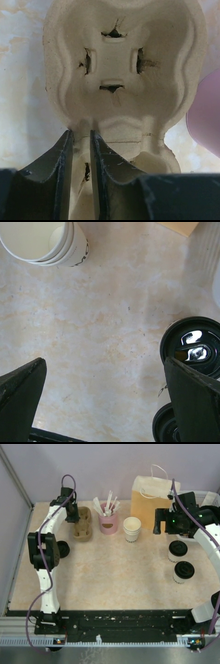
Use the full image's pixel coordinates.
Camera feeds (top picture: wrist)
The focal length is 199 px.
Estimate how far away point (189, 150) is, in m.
0.240
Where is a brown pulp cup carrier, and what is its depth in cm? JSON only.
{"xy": [122, 60], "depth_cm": 16.6}
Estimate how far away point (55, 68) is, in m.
0.129
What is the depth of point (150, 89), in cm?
15.7
